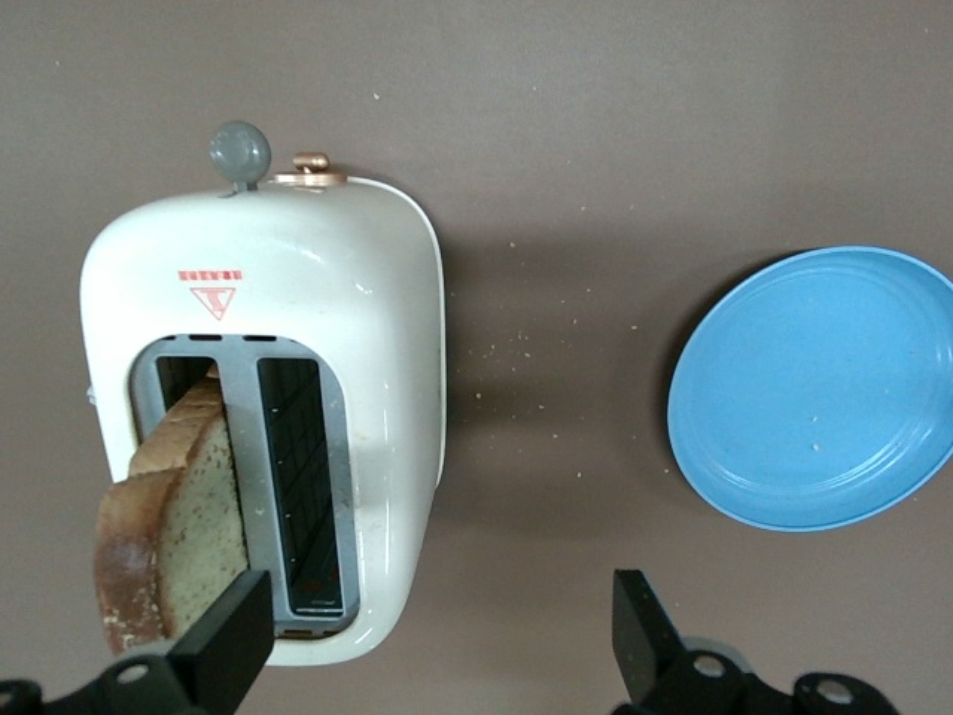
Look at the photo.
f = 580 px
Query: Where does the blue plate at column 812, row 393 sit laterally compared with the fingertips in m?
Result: 0.23 m right
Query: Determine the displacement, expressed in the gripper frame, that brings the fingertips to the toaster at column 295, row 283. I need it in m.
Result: 0.06 m left, 0.09 m up, 0.06 m forward
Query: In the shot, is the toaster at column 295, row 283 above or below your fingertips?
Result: above
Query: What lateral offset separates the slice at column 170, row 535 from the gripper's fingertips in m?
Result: 0.10 m left
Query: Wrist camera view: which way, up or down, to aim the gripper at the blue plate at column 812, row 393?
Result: up
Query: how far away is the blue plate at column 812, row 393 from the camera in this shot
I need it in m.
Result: 0.39 m
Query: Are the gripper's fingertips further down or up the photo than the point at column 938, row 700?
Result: up
